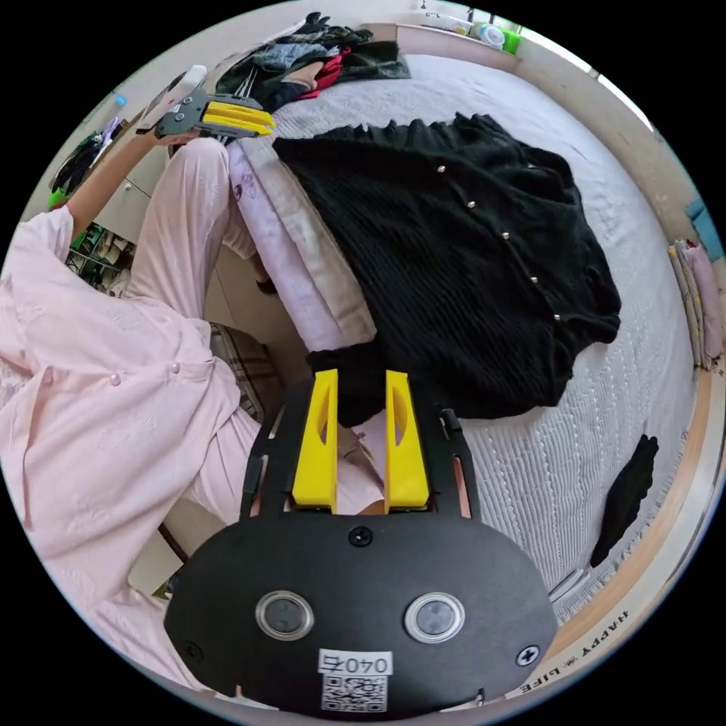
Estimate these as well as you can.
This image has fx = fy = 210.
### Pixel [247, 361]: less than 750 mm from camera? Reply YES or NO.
YES

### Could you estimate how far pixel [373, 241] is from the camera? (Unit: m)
0.193 m

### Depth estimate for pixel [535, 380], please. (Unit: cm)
17.3 cm

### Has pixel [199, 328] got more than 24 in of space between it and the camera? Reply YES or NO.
NO

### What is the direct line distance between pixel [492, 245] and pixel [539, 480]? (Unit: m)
0.287 m

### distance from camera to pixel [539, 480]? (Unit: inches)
7.3 in

